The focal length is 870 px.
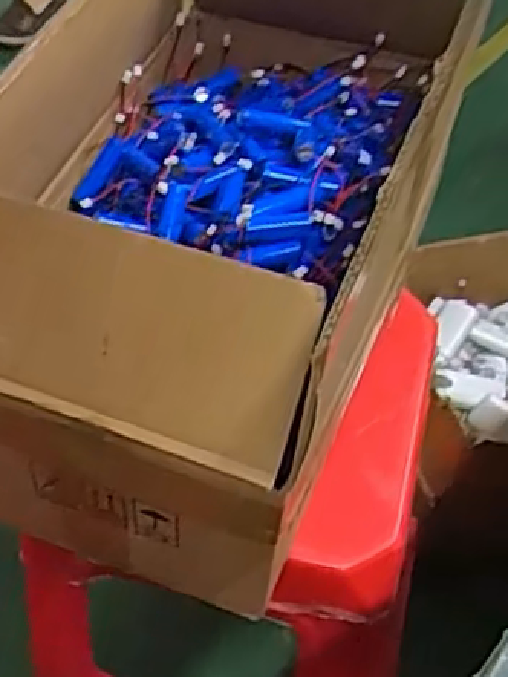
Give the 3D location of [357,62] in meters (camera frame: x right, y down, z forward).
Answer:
(0.070, -0.190, 0.638)

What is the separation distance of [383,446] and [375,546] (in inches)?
3.03

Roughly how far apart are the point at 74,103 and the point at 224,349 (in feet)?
0.677

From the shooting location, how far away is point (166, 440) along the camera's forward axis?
44.0 centimetres

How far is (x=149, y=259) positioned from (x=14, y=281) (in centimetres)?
8.0

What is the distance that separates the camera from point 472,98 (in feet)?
5.114

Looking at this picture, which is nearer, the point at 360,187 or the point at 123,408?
the point at 123,408

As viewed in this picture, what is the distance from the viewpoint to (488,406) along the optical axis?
96.2cm

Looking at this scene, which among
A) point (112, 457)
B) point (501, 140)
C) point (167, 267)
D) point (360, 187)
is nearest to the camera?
point (167, 267)

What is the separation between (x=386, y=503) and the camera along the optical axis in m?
0.594

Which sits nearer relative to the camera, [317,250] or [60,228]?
[60,228]

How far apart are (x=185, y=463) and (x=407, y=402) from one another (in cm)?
24.2

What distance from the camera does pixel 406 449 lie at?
2.025ft

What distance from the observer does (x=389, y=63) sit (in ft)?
2.098

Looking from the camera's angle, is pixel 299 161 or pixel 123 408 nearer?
pixel 123 408

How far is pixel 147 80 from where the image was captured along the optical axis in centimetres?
63.9

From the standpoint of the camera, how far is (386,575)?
578 mm

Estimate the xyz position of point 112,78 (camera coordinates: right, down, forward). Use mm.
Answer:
(-91, -164, 568)

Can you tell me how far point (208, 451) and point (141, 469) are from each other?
0.046m

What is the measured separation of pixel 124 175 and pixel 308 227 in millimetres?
136

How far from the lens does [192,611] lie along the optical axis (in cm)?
103.1

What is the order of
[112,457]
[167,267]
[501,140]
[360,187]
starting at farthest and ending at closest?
1. [501,140]
2. [360,187]
3. [112,457]
4. [167,267]

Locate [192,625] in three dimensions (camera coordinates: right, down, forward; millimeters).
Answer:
(-74, 346, 1025)
